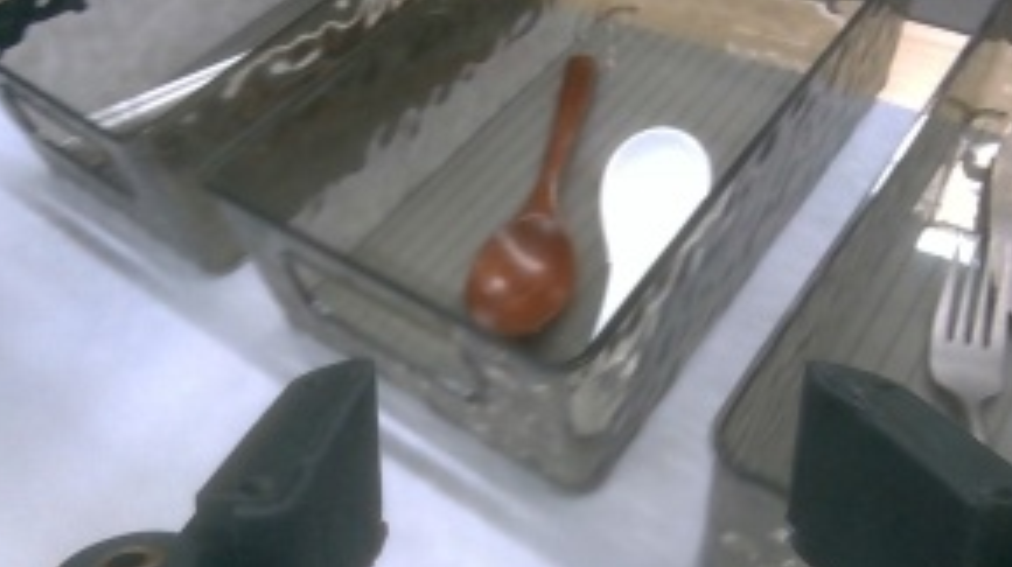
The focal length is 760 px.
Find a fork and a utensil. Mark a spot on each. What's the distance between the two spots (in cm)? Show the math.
Fork: pixel (968, 323), depth ~ 27.0 cm
Utensil: pixel (520, 281), depth ~ 27.8 cm
Offset across the image ~ 16.1 cm
Depth offset = 27.8 - 27.0 = 0.8 cm
Distance = sqrt(offset across the image**2 + depth offset**2) = sqrt(16.1**2 + 0.8**2) = 16.1 cm
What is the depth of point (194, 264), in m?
0.34
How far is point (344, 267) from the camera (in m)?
0.22
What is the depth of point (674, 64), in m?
0.38
